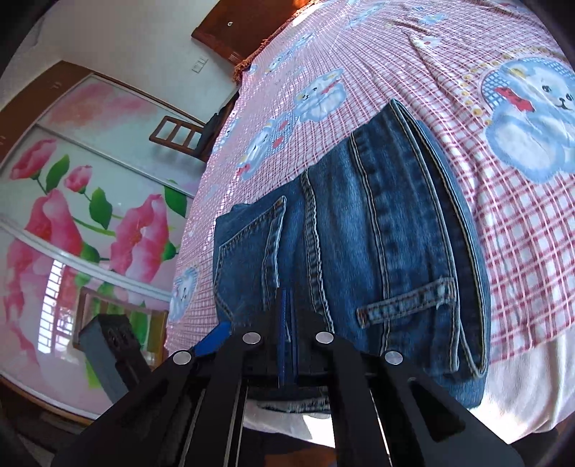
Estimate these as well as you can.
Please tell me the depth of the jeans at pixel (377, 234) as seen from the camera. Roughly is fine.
The range from the camera to the jeans at pixel (377, 234) is 12 centimeters.
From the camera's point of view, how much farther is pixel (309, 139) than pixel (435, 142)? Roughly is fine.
Seen from the camera, pixel (309, 139) lies further off than pixel (435, 142) by about 16 centimeters.
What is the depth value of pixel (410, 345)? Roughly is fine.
Pixel (410, 345) has a depth from the camera of 10 centimeters.
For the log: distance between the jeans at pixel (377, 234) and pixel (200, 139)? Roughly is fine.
The jeans at pixel (377, 234) and pixel (200, 139) are 165 centimeters apart.
